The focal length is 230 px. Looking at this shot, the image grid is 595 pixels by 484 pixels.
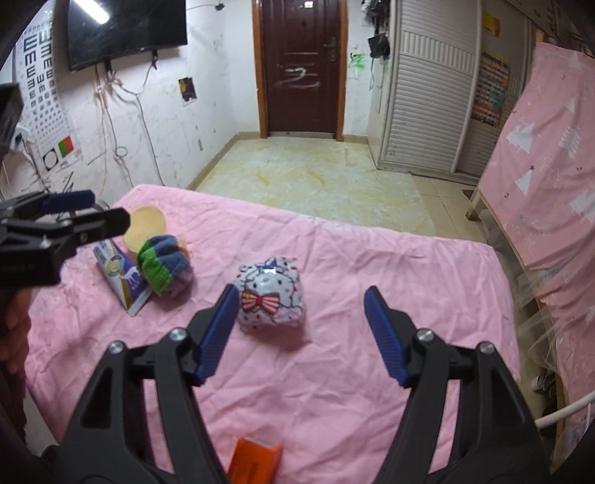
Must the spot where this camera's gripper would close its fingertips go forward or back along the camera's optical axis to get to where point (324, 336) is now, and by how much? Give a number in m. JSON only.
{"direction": "forward", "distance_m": 0.036}

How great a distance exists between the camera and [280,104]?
7.080ft

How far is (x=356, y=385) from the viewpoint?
0.446ft

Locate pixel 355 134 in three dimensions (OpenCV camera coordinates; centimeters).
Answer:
(59.4, -108.9, 229.4)

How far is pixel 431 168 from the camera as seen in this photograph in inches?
69.69

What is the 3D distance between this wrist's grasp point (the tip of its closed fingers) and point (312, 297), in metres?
0.065

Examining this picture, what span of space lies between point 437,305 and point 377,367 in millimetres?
80

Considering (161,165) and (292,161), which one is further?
(292,161)

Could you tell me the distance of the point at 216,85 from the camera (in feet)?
5.608

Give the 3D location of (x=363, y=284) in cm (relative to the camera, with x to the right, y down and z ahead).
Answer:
(5.6, 4.5, 19.8)

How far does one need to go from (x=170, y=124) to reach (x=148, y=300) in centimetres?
150.0

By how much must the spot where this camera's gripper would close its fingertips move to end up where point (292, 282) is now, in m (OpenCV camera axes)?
(-0.008, 0.000, 0.045)

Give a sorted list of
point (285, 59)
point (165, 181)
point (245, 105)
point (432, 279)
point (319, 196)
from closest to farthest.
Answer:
point (432, 279), point (165, 181), point (319, 196), point (285, 59), point (245, 105)

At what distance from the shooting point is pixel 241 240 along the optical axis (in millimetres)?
237

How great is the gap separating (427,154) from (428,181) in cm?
24.4

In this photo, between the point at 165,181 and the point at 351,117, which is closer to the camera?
the point at 165,181

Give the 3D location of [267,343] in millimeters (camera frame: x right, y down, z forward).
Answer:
(-26, 84, 161)

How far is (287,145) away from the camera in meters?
2.231

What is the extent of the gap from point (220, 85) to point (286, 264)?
7.567ft

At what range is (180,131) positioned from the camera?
135.6 centimetres

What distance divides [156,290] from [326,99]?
2.413 m

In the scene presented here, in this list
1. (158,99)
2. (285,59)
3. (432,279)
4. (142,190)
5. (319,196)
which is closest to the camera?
(432,279)

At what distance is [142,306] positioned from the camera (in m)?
0.176

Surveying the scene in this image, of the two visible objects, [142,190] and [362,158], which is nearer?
[142,190]

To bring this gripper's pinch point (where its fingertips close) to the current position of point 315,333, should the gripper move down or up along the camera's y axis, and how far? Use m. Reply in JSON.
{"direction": "down", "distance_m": 0.041}

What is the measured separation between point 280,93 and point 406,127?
132.8 centimetres

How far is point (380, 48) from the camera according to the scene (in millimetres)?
1169
